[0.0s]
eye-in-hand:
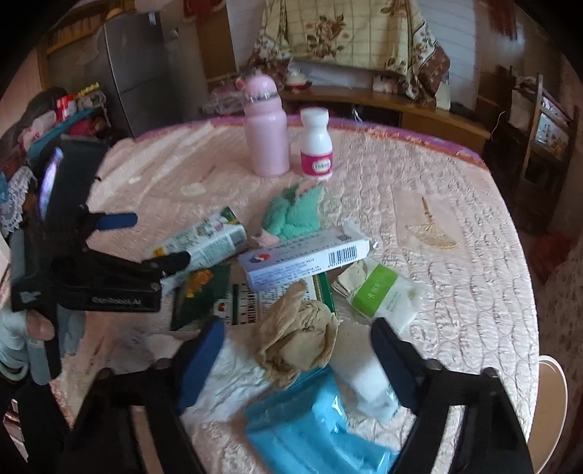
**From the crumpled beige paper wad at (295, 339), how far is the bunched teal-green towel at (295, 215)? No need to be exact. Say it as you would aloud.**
One hundred thirty-five millimetres

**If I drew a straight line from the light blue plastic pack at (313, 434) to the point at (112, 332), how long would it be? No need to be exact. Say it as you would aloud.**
Two hundred fifty millimetres

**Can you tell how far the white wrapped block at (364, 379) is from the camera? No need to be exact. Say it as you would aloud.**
One hundred twelve millimetres

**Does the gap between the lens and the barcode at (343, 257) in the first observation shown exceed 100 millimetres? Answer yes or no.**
Yes

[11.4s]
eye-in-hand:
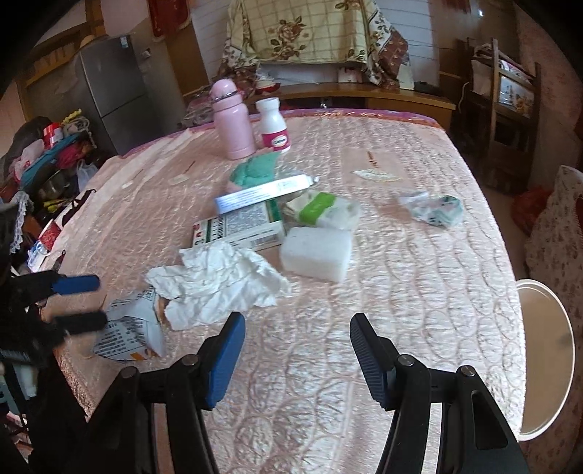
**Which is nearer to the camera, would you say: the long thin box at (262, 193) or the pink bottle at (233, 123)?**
The long thin box

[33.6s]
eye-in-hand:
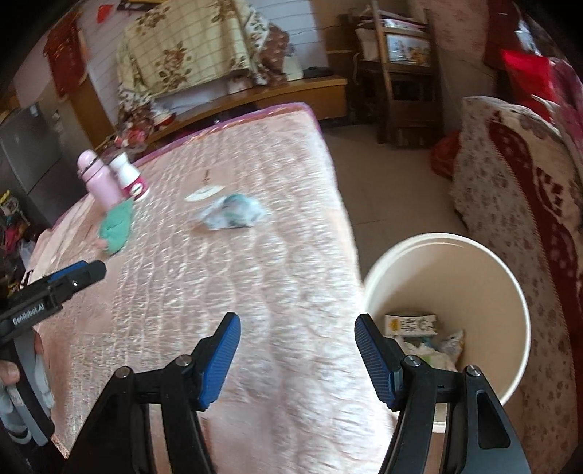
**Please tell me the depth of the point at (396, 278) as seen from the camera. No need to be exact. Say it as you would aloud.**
Three hundred thirty millimetres

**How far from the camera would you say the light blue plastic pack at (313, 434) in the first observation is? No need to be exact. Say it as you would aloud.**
One hundred seven millimetres

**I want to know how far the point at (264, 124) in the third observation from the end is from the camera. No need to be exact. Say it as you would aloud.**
Two hundred eighty-five millimetres

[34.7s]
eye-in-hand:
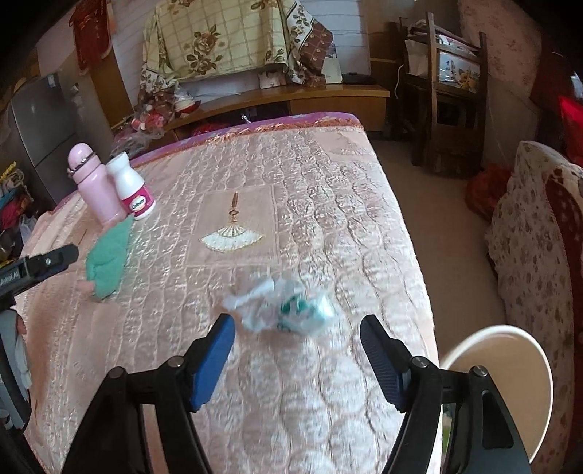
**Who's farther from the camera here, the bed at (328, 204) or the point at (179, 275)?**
The bed at (328, 204)

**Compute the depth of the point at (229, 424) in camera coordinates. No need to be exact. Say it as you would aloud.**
One hundred nineteen millimetres

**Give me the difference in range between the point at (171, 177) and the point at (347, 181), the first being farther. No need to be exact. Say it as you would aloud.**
Ninety-nine millimetres

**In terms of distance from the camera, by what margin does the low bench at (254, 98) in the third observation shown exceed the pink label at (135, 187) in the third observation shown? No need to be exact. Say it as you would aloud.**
Seven hundred fifteen millimetres

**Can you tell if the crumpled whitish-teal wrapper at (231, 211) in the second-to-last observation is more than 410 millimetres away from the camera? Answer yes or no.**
No

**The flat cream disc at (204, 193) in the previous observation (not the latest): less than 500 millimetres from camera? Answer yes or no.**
Yes

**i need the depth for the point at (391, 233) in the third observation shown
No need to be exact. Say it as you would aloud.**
Seven hundred seventy-six millimetres

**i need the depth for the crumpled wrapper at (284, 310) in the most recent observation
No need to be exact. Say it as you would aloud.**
One hundred twenty-nine millimetres

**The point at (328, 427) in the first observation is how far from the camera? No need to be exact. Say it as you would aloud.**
One hundred eleven millimetres

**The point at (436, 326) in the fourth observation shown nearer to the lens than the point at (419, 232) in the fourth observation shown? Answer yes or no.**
Yes

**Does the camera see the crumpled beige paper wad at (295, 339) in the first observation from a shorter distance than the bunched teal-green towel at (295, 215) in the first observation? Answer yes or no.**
Yes

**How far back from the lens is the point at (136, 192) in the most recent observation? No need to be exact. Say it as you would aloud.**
Two hundred sixty-seven millimetres

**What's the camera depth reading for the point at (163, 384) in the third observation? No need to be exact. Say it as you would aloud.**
Fifty-seven millimetres

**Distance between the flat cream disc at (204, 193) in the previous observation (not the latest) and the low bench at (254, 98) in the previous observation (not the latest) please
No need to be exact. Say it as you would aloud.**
One thousand one hundred thirty millimetres

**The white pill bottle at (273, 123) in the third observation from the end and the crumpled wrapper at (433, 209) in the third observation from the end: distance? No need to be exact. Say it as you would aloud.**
Three hundred two millimetres

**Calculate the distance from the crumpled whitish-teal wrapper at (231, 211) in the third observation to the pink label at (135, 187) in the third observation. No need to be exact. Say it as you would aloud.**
Three hundred three millimetres

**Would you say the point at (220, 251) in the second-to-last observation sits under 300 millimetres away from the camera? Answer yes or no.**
Yes

